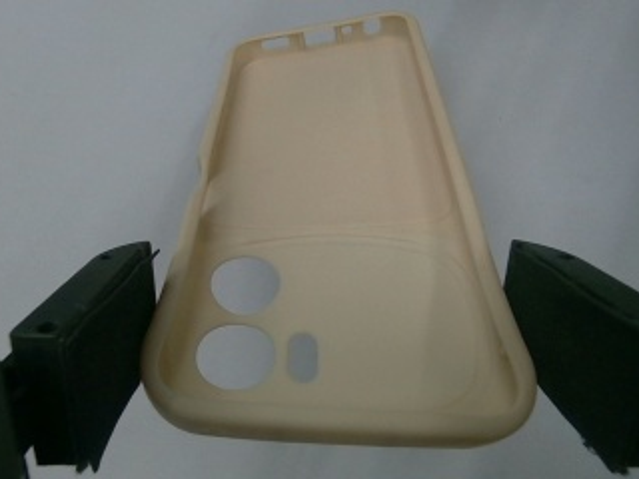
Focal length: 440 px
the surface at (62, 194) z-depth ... 239 mm
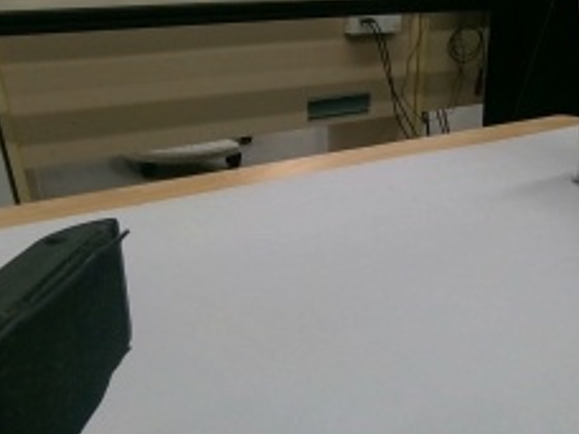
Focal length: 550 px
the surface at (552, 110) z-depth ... 1394 mm
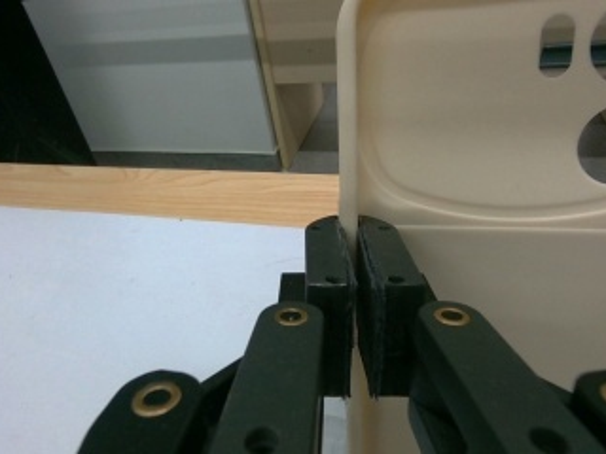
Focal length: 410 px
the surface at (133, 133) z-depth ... 1574 mm
